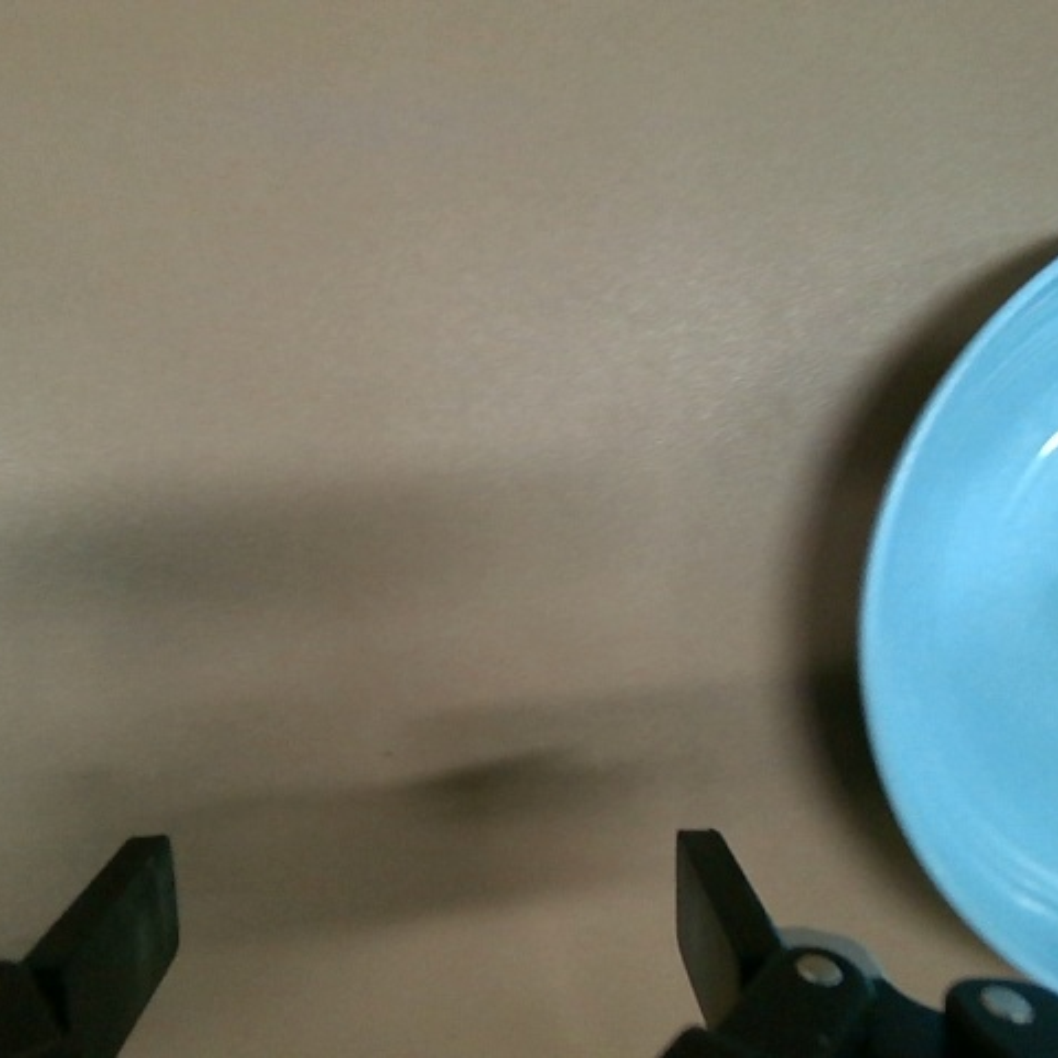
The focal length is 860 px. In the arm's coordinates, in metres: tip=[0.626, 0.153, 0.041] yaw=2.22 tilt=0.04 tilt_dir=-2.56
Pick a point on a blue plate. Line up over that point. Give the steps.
Blue plate: pixel (1008, 662)
Where the gripper would land: (437, 762)
Offset right in the image ≈ 0.138 m
Offset up in the image ≈ 0.023 m
Image right, in the arm's axes = (cos(yaw), sin(yaw)) = (cos(2.22), sin(2.22)) = (-0.605, 0.797)
Image up, in the arm's axes = (-sin(yaw), cos(yaw)) = (-0.797, -0.605)
Move = offset right × image right + offset up × image up = 0.138 × (-0.605, 0.797) + 0.023 × (-0.797, -0.605) = (-0.102, 0.096) m
Goal = tip + move = (0.626, 0.153) + (-0.102, 0.096) = (0.524, 0.249) m
Length of the move = √((-0.102)² + 0.096²) = 0.140 m
Lined up to begin with (within 0.02 m)? 0.140 ≥ 0.02, so no
